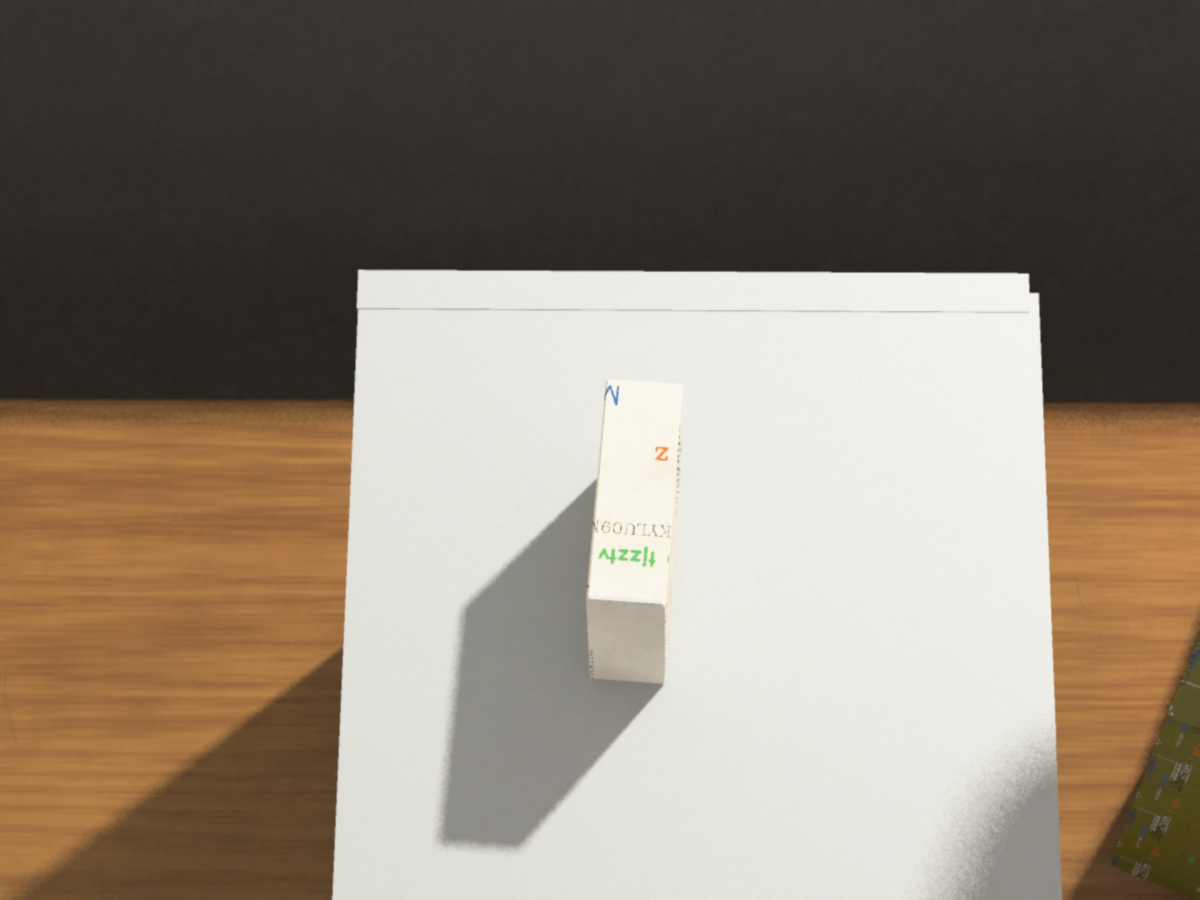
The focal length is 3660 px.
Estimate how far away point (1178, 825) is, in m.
1.55
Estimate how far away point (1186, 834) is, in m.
1.55
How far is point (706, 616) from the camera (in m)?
1.32
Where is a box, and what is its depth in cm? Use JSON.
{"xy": [634, 531], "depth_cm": 125.1}
